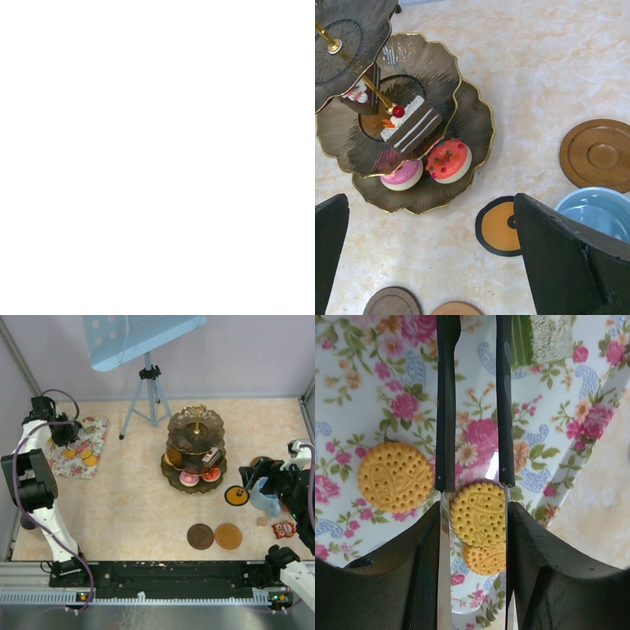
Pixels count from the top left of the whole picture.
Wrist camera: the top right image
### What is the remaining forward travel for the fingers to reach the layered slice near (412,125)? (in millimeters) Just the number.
149

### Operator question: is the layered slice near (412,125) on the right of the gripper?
no

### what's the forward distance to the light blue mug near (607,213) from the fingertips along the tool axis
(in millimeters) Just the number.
88

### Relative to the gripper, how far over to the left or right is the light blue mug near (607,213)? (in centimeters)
right by 20.7

